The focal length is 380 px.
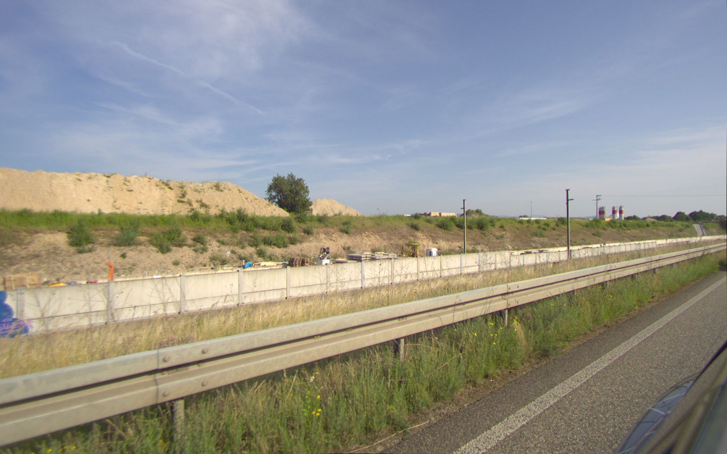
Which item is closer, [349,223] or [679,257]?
[679,257]

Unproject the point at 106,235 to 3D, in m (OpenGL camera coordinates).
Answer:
(-26.84, -1.32, -40.06)

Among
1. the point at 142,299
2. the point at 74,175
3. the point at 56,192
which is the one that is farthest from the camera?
the point at 74,175

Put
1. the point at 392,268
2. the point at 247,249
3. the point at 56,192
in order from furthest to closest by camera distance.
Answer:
1. the point at 56,192
2. the point at 247,249
3. the point at 392,268

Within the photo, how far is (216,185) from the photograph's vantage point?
6749 centimetres

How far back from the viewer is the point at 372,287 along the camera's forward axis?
2228cm

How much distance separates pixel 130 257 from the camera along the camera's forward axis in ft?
124

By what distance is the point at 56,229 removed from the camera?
3844cm

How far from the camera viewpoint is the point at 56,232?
1501 inches

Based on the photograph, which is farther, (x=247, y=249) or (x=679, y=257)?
(x=247, y=249)

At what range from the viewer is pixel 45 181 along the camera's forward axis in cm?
5113

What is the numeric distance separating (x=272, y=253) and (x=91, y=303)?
33790 mm

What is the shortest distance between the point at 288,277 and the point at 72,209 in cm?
4530

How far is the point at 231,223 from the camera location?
50.4 m

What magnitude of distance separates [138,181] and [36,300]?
53.2 meters

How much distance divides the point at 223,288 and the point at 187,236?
104 feet

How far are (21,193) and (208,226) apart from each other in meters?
23.3

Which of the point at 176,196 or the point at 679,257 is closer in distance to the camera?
the point at 679,257

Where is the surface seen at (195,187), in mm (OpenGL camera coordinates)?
(-28092, 5780, -64820)

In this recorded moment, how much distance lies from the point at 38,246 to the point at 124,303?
97.0ft

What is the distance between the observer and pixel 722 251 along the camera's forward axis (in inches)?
611

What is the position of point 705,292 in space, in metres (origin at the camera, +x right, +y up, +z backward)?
(7.77, -1.51, -8.42)

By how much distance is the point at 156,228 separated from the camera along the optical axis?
44258 millimetres
